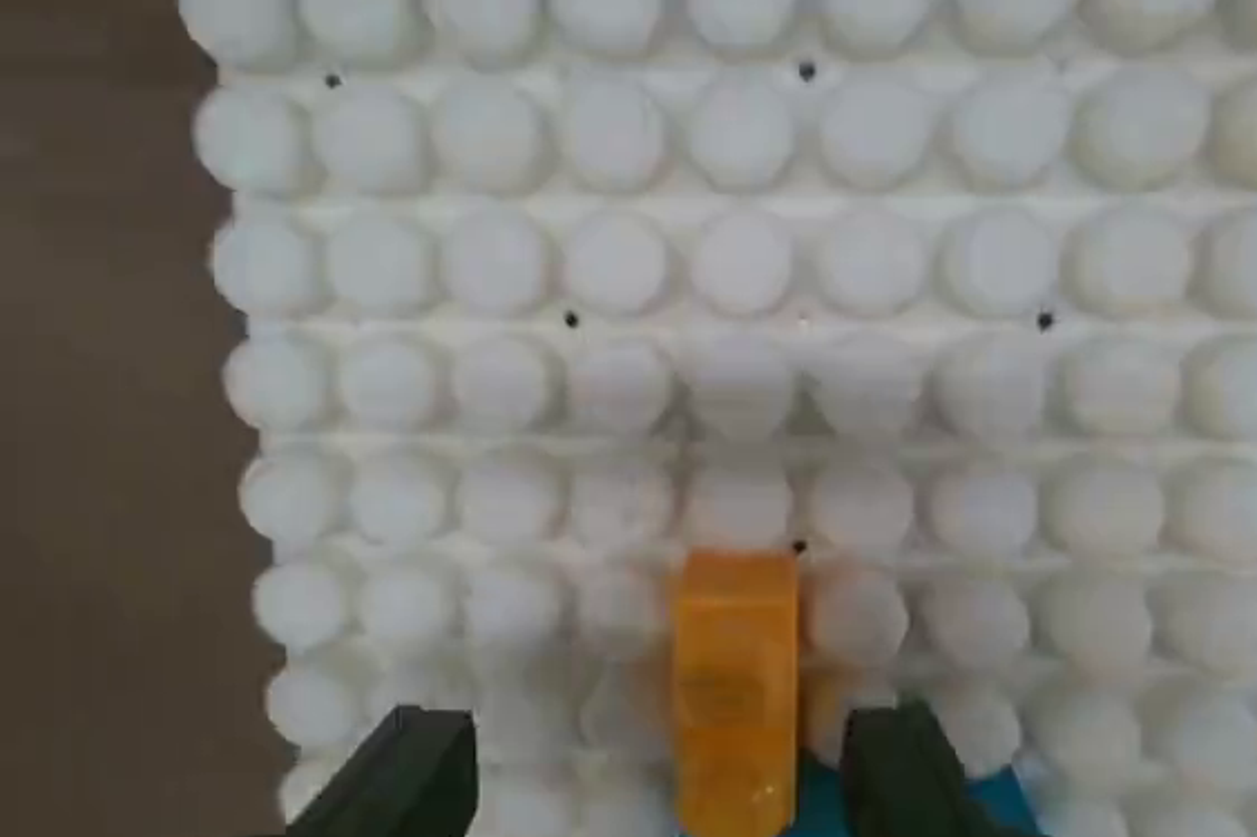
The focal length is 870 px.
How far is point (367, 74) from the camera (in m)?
0.22
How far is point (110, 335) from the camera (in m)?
0.27
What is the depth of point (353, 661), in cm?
25.3
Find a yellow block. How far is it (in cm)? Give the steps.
Position in the image: (737, 688)
Edges: (670, 703), (800, 703)
Size in the image = 800 - 670 = 130 px
Actual size: about 3.1 cm
Depth = focal length * actual size / size in the image = 870 * 3.1 / 130 = 20.7 cm
